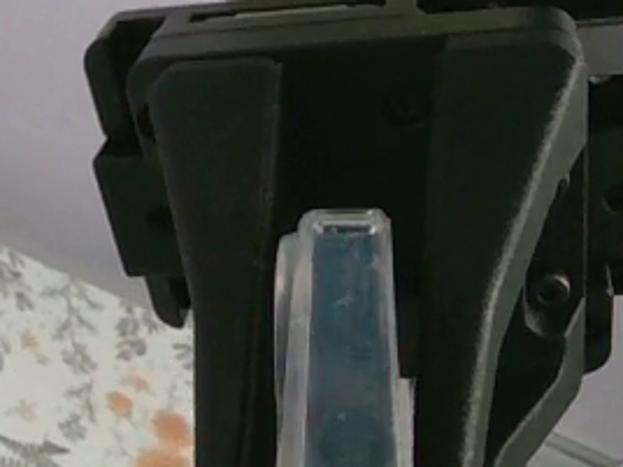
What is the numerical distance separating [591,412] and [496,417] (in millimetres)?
766

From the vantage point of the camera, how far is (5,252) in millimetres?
704

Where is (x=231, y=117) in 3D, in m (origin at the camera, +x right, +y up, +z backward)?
(-0.012, 0.017, -0.148)

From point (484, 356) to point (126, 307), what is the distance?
623mm

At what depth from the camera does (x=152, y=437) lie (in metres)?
0.639

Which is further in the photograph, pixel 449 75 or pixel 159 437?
pixel 159 437

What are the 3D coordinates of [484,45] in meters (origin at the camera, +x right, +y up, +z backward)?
(0.025, 0.027, -0.145)

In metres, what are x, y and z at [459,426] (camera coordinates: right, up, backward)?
(0.017, -0.023, -0.117)

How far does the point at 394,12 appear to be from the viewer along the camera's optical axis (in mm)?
159

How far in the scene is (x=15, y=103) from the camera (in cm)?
71.5

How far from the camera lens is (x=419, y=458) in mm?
114

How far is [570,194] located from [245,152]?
53 millimetres

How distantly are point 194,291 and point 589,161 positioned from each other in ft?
0.240

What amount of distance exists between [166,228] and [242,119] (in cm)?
4.2

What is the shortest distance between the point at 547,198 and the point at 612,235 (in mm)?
42

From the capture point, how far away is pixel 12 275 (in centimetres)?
68.8

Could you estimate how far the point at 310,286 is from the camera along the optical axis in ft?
0.341

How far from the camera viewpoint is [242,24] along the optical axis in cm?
16.5

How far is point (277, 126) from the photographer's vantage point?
14.7 cm
